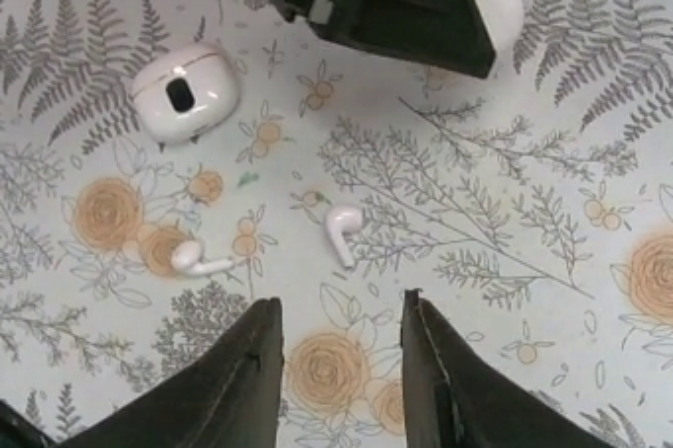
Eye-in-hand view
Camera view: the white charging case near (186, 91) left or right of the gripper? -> Left.
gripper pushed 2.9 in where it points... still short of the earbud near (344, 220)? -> Yes.
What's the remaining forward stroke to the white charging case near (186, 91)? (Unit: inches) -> 8.8 in.
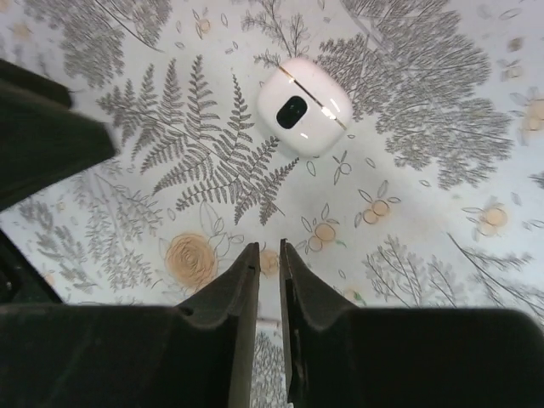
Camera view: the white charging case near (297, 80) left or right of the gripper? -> Right.
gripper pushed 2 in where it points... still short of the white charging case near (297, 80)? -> Yes.
